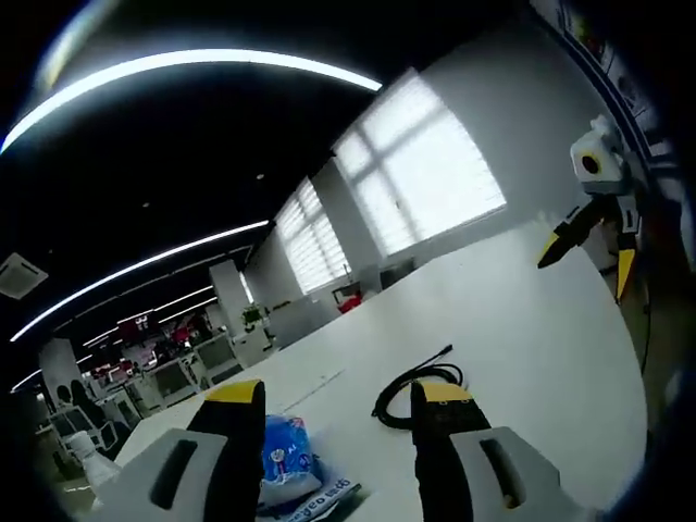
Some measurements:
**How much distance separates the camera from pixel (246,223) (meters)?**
Approximately 4.323m.

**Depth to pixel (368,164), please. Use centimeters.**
I'd say 267.5cm.

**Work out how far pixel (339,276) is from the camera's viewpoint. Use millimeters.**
Around 3954mm.

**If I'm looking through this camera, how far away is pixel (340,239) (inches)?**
It's about 139.4in away.

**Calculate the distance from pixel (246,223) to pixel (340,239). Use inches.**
84.4in or so.

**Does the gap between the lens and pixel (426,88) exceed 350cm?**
No

